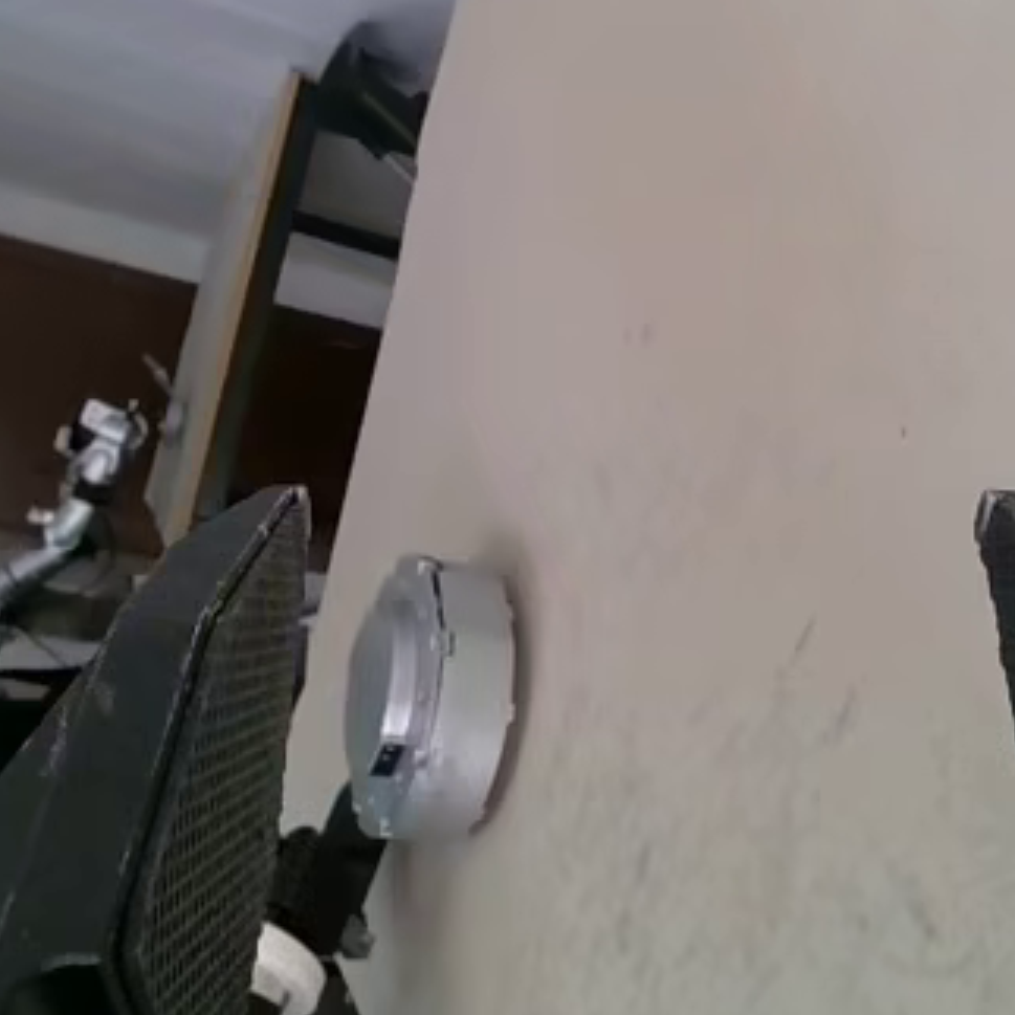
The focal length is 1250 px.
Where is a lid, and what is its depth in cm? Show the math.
Pixel: (422, 692)
Edges: (430, 557), (430, 837)
Size in pixels = 837 - 557 = 280 px
Actual size ≈ 8.8 cm
Depth = focal length × actual size / size in pixels = 1250 × 8.8 / 280 = 39.3 cm
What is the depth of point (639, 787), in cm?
29.4
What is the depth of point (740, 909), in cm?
24.4
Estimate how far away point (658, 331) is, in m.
0.349
